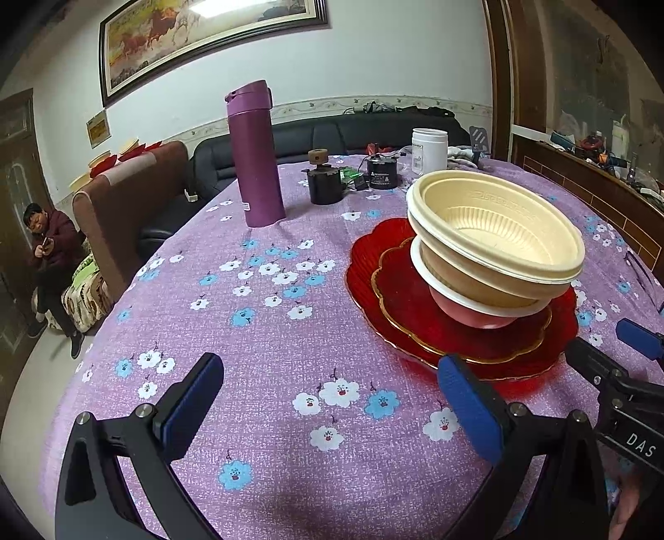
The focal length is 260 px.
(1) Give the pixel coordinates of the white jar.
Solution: (429, 151)
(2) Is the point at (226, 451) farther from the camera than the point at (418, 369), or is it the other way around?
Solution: The point at (418, 369) lies farther out.
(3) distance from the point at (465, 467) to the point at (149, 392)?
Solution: My estimate is 0.241 m.
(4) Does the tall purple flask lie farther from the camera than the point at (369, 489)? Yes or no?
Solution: yes
